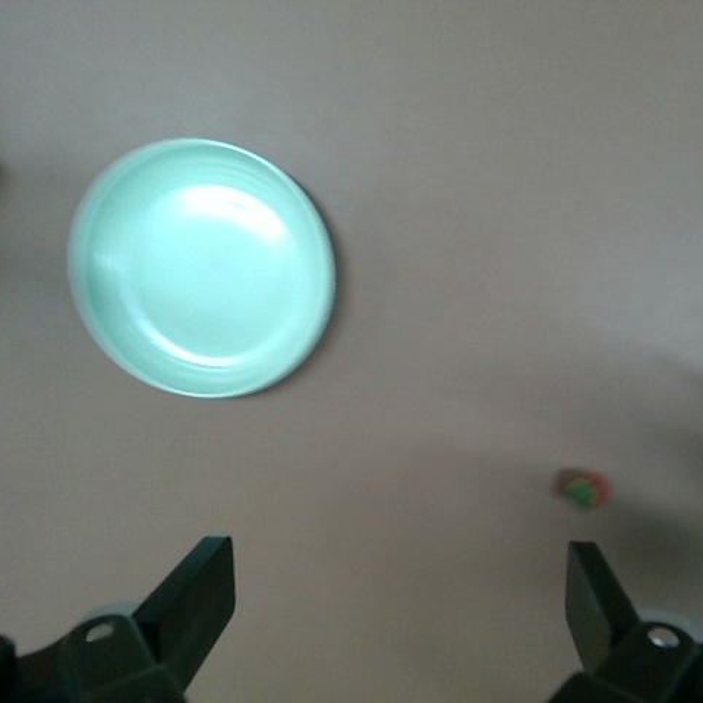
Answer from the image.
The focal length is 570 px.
- in-plane offset from the tool axis to the plate at (201,268) (millimetres): 181 left, 108 up
- TCP to the plate at (201,268) along tool axis (millimetres): 304
